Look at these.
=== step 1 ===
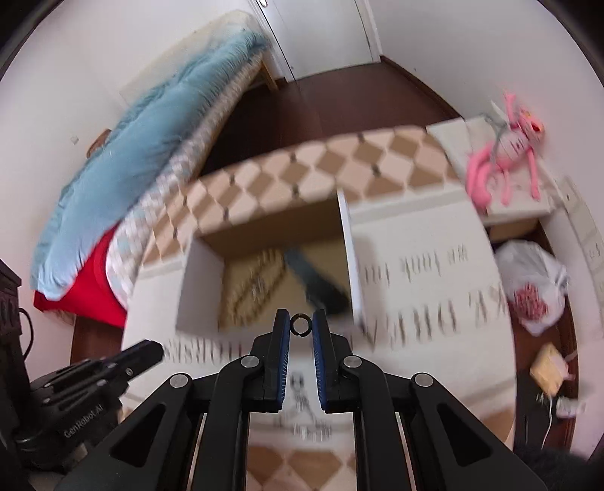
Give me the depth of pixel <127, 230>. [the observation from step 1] 43.7 cm.
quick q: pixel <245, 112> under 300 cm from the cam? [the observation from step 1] Yes.
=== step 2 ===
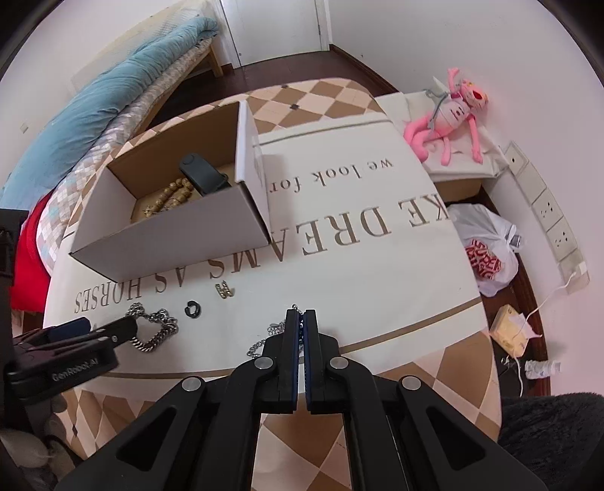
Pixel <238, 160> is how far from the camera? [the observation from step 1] 128.1 cm.
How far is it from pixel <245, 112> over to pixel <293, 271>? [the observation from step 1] 197.3 cm.
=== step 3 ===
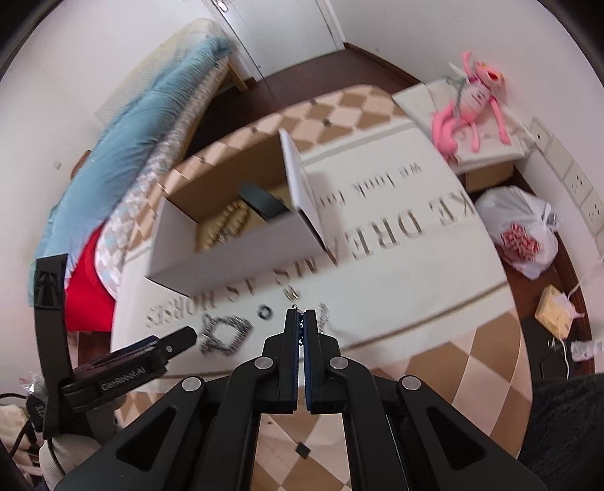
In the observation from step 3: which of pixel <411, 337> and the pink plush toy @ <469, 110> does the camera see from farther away The pink plush toy @ <469, 110>.
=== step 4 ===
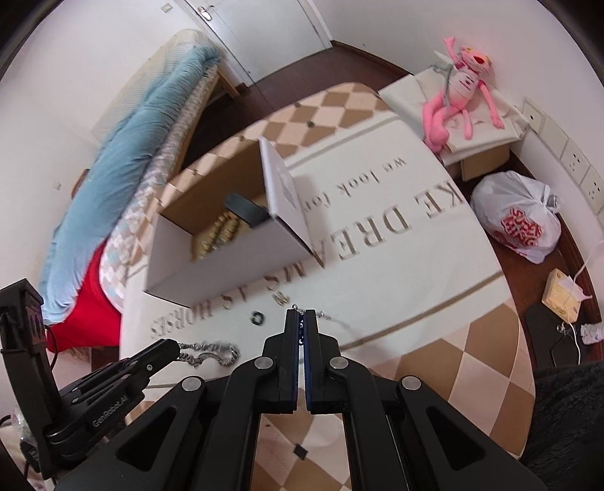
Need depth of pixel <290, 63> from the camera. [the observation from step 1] 160.4 cm.
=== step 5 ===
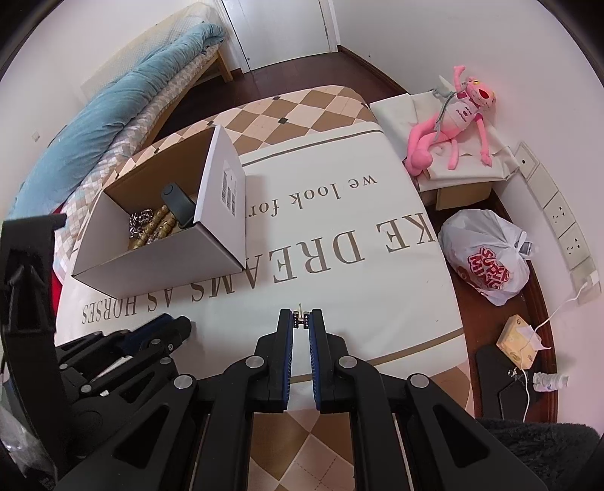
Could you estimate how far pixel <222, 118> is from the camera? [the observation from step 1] 81.8 cm.
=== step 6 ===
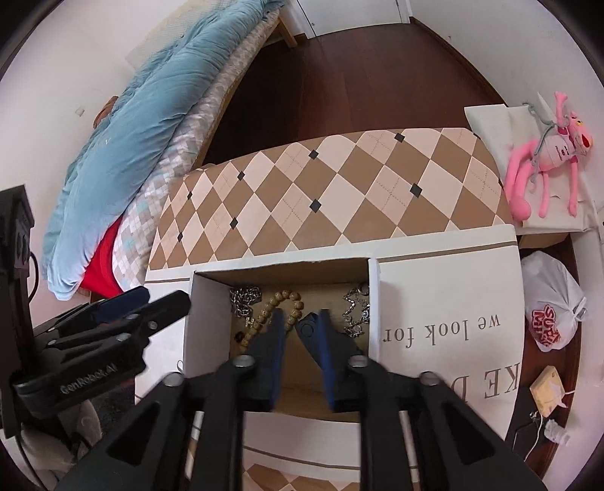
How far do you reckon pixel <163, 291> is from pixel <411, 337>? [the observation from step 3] 31.5 cm.
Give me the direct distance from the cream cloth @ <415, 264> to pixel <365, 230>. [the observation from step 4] 5.6 cm.
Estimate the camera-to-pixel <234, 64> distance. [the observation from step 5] 157.9 cm.
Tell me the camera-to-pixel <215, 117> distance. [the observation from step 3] 168.7 cm.
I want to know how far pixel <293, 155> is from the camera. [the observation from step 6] 31.4 cm.
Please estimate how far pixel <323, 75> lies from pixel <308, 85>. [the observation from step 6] 12.2 cm.
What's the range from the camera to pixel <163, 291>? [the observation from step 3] 29.4 cm.
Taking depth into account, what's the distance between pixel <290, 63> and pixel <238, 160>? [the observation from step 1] 129.6 cm.
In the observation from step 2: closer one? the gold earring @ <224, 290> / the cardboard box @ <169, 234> The cardboard box.
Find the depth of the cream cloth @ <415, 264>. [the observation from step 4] 17.7 cm.
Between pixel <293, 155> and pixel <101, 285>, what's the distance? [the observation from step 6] 59.0 cm.
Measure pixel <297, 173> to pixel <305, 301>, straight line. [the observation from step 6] 17.1 cm.
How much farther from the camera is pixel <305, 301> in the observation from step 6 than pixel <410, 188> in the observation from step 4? 3.7 cm.
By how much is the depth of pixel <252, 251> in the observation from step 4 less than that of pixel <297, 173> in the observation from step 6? 10.7 cm.
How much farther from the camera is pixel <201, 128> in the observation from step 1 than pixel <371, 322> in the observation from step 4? 49.7 cm.
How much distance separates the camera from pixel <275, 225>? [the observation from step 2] 19.3 cm.
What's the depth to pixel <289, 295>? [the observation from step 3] 21.7 cm.
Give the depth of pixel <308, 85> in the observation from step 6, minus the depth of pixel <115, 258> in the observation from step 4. 63.9 cm.
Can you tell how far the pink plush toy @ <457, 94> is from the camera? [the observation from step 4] 44.7 cm.
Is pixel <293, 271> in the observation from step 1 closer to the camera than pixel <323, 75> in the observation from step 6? Yes.
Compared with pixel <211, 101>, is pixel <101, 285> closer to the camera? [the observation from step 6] Yes.
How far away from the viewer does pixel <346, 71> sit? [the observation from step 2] 125.5 cm.
